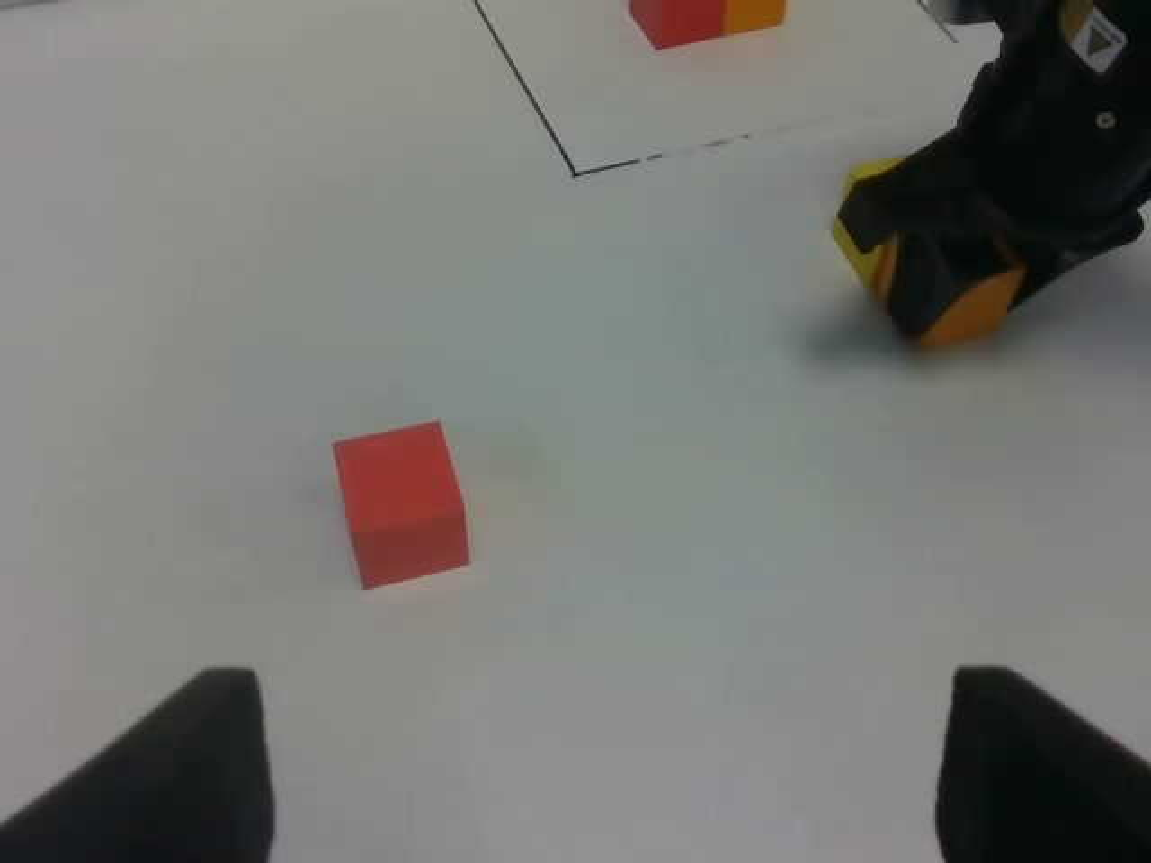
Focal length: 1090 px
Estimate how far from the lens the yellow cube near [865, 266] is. 49.7cm
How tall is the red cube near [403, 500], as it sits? 4.0cm
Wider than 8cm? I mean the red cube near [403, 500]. nope
